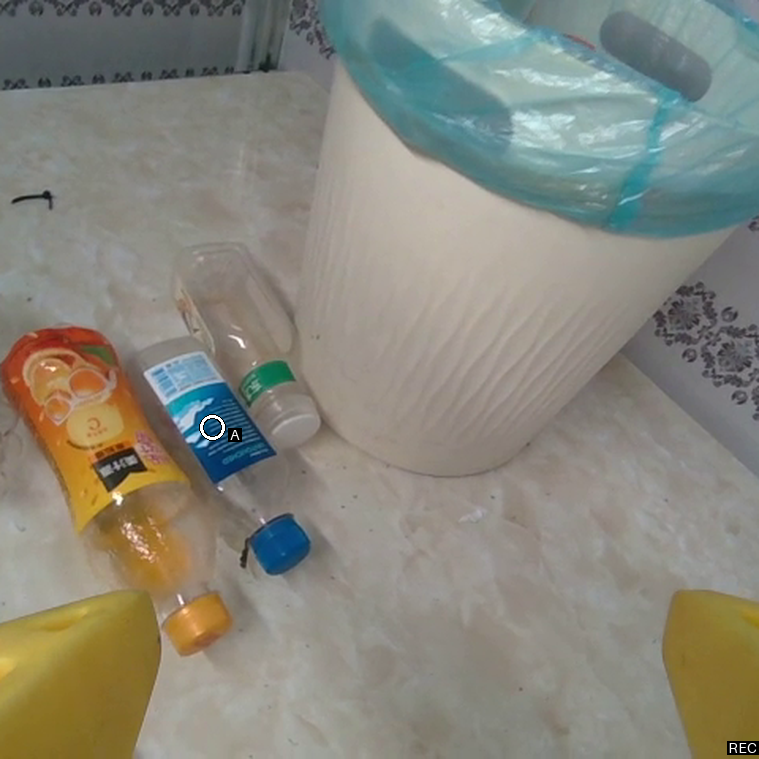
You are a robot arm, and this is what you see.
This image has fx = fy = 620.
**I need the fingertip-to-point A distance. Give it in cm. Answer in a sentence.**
The gap is 29.3 centimetres.

